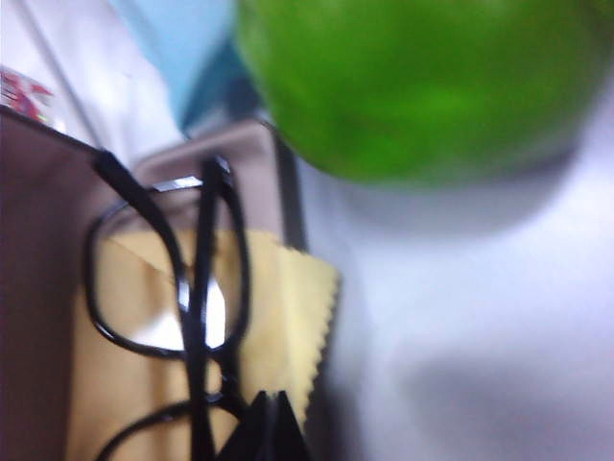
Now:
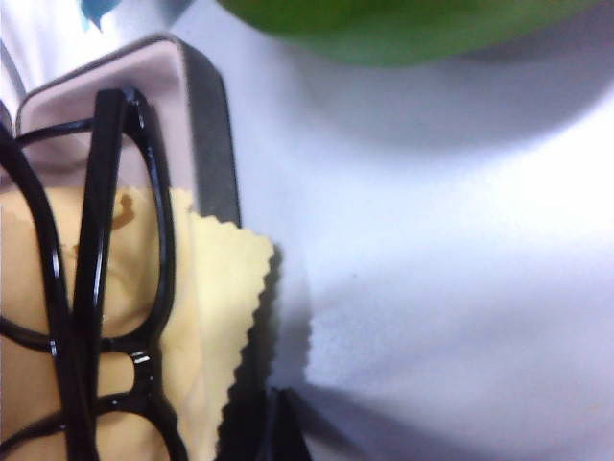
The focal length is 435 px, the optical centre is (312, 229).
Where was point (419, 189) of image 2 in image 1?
[422, 250]
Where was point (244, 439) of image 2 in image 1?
on the gripper
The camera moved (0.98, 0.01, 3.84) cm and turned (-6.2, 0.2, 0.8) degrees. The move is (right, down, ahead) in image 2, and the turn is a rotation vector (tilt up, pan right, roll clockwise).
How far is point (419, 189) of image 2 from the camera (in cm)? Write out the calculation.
Match in image 1: (422, 250)
Lens distortion: small
Without the rotation = (422, 250) rotated by (6.2, -0.2, -0.8) degrees = (420, 201)
Disparity in y = 201 - 189 = 12 px
Pixels from centre = 201 - 229 = -28 px
Depth = (focal length × move down - pixels from centre × move ahead) / disparity = (435 × 0.01 - (-28) × 3.84) / 12 = (4.35 - (-107.52)) / 12 = 111.87 / 12 = 9.3 cm
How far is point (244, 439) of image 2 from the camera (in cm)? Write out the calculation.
Match in image 1: it moves with the camera, so can't triangulate
Depth by eye ≈ 8.1 cm
